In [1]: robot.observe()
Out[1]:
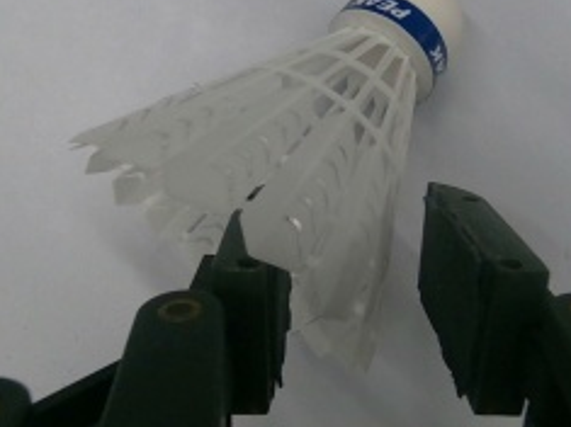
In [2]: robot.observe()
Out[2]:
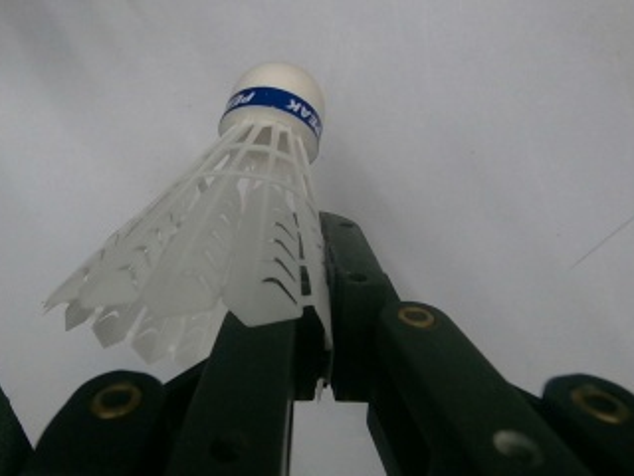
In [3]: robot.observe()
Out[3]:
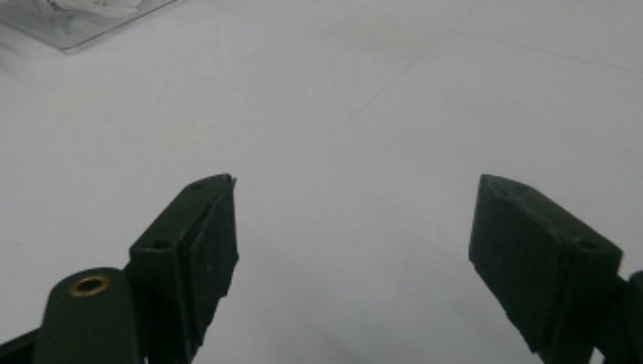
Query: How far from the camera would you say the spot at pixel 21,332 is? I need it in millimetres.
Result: About 150 mm.
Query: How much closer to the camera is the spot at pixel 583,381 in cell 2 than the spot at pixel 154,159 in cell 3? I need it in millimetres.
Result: 153 mm.
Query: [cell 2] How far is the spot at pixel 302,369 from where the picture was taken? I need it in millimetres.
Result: About 79 mm.
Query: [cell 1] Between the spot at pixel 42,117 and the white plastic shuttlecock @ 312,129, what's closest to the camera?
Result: The white plastic shuttlecock @ 312,129.
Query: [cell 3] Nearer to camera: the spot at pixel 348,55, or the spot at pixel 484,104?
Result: The spot at pixel 484,104.
